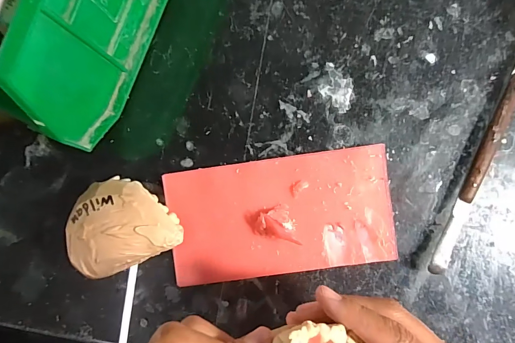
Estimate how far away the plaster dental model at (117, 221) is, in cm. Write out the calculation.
Edges: (70, 262), (175, 214)
True size ~ 7.4 cm
Apparent size = sqrt((175 - 70)**2 + (262 - 214)**2) = 115 px
Focal length ~ 340 px
Distance from the camera = focal length * true size / apparent size = 340 * 7.4 / 115 = 21.9 cm
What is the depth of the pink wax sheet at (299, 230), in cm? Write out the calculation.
Edges: (168, 209), (389, 182)
True size ~ 14.5 cm
Apparent size = sqrt((389 - 168)**2 + (209 - 182)**2) = 223 px
Distance from the camera = focal length * true size / apparent size = 340 * 14.5 / 223 = 22.1 cm
